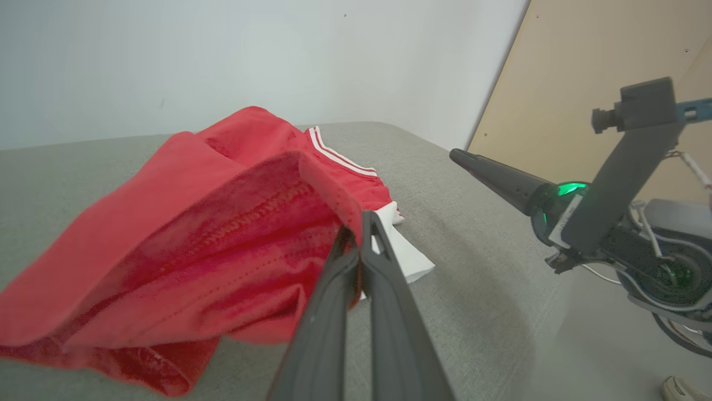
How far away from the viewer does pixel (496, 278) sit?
Depth: 28 cm.
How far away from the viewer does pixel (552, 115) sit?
Depth: 117 cm.
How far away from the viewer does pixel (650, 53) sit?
Depth: 86 cm.
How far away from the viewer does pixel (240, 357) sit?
Depth: 16 cm.
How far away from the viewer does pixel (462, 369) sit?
Depth: 19 cm.
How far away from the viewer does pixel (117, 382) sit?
Depth: 13 cm.
